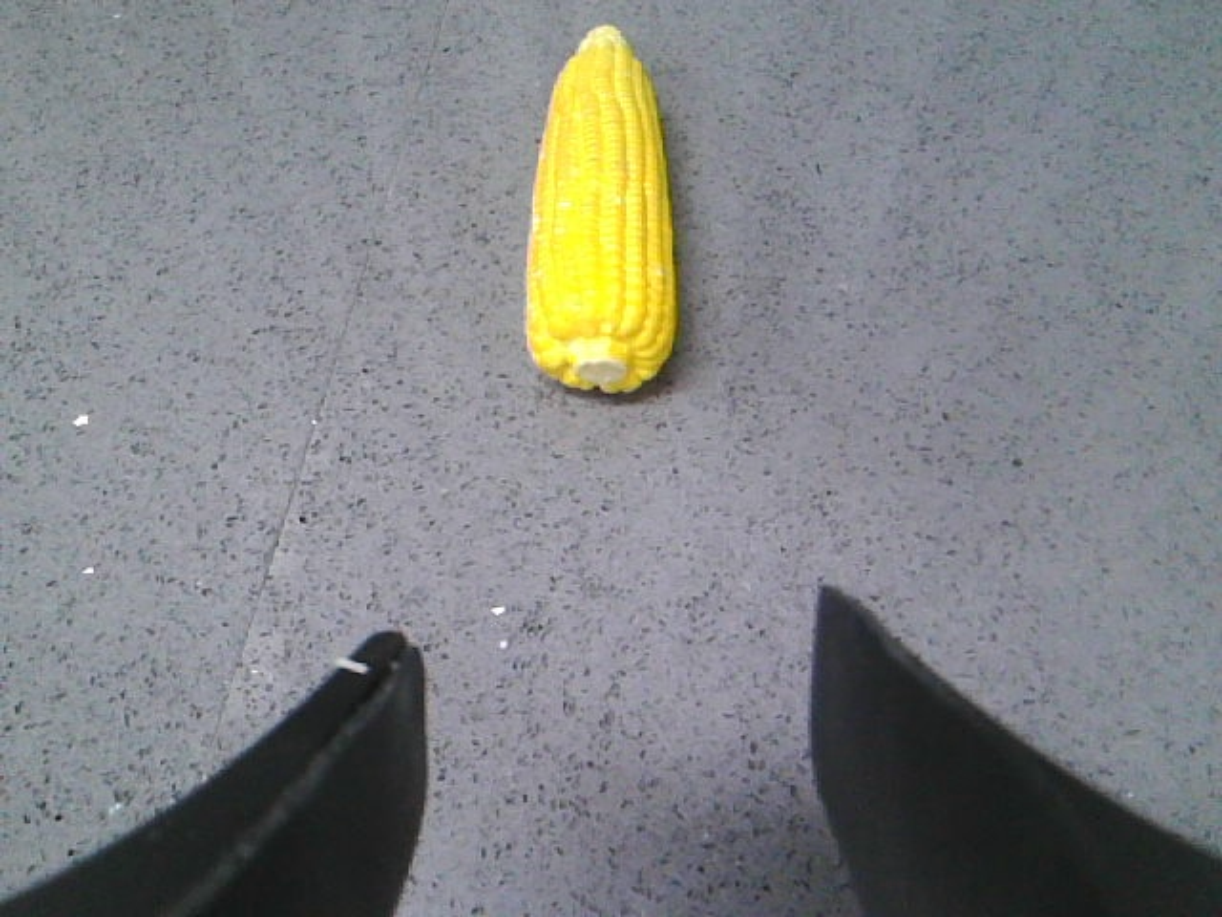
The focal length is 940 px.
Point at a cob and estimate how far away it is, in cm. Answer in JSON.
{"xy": [600, 258], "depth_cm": 30.6}
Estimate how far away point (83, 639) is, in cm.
28.1
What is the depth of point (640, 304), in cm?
30.2
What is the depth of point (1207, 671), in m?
0.277
